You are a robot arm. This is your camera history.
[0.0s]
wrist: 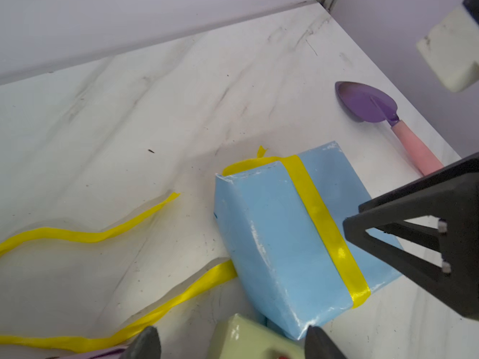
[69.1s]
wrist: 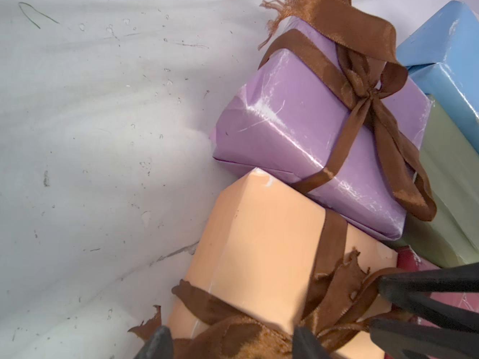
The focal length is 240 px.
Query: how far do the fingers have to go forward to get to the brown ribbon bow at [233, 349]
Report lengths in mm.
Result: 9 mm
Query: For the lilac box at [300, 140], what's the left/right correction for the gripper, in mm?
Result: 37 mm right
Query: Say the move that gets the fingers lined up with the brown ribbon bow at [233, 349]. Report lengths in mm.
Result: 2 mm left, 19 mm down
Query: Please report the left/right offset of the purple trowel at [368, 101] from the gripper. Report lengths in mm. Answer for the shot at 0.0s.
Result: 202 mm right
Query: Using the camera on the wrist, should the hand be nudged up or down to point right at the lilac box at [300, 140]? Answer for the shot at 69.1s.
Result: up
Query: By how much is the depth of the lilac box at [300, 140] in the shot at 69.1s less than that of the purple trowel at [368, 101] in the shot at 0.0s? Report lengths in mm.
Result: 233 mm
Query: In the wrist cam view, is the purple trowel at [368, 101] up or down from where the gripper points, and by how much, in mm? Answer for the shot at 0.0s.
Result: 48 mm up
